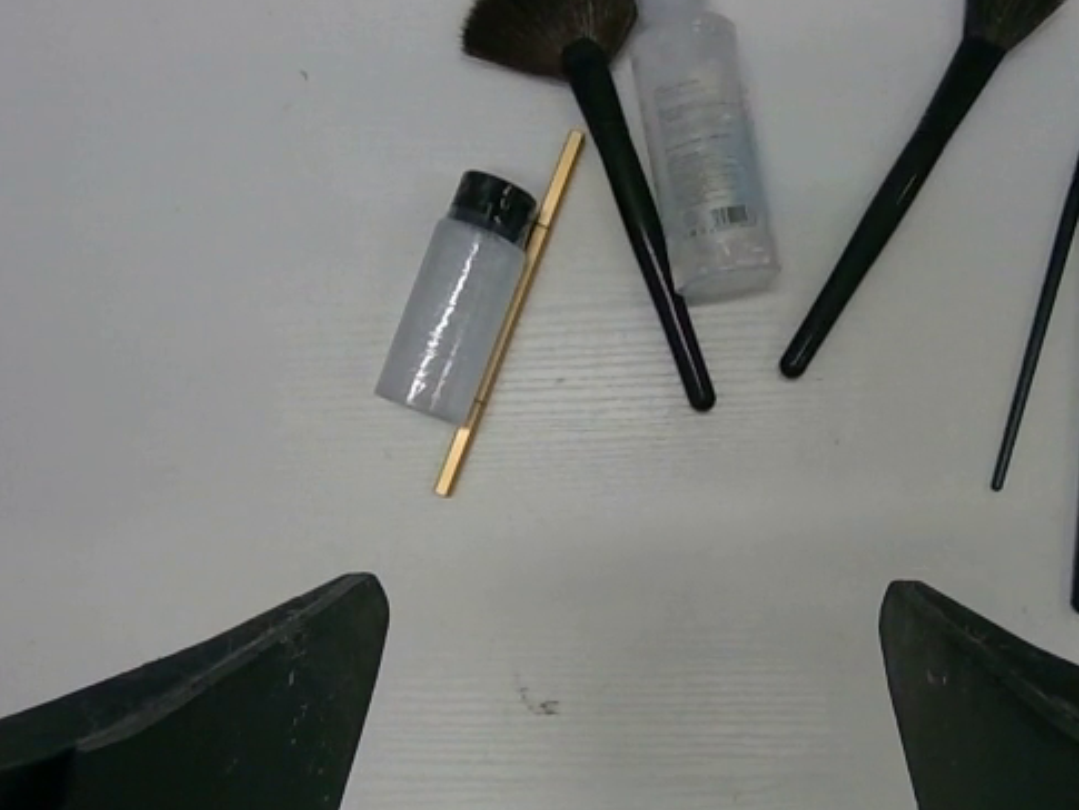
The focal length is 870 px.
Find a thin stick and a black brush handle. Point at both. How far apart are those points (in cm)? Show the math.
Thin stick: at (548, 214), depth ≈ 33.9 cm
Black brush handle: at (588, 63), depth ≈ 33.0 cm
Gap across the image ≈ 5.8 cm
Depth gap = 33.9 − 33.0 = 0.9 cm
Total distance = √(gap across the image² + depth gap²) = √(5.8² + 0.9²) = 5.9 cm
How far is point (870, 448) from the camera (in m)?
0.346
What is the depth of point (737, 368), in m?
0.345
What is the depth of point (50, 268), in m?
0.339
